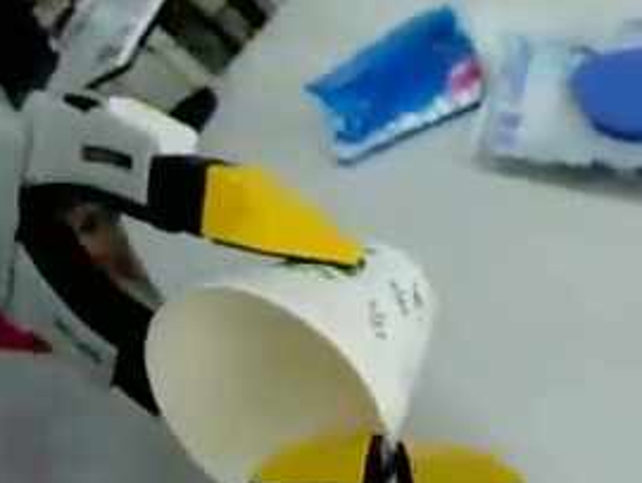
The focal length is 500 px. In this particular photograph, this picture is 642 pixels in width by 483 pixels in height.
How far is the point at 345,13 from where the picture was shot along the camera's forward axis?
49.2 cm

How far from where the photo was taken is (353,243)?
0.470 ft

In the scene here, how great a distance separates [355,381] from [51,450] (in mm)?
256

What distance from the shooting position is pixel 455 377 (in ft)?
0.82

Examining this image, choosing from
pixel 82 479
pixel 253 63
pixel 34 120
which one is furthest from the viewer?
pixel 253 63

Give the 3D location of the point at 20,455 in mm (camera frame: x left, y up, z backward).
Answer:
(186, -130, -248)

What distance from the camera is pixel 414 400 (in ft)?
0.85

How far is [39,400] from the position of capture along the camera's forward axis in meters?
0.29

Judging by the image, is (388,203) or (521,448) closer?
(521,448)

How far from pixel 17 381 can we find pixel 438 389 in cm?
26.9

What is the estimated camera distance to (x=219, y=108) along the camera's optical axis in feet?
1.83

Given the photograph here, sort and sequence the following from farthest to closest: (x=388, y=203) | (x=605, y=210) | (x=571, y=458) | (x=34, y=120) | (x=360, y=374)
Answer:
(x=388, y=203)
(x=605, y=210)
(x=571, y=458)
(x=34, y=120)
(x=360, y=374)

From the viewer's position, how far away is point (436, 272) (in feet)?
0.94

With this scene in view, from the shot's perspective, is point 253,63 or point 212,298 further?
point 253,63

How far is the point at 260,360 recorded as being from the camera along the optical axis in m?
0.12

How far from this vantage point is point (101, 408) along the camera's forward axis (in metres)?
0.31

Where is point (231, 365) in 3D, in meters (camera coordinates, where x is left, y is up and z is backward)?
(0.023, -0.031, -0.122)

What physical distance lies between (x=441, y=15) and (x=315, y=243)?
0.25 m

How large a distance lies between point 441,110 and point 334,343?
0.26 m

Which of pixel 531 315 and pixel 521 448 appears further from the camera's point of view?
pixel 531 315

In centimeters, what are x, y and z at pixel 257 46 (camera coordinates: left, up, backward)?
(8.1, 23.6, -58.3)

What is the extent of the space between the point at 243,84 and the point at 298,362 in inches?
19.30

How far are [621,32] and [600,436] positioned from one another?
0.814 ft
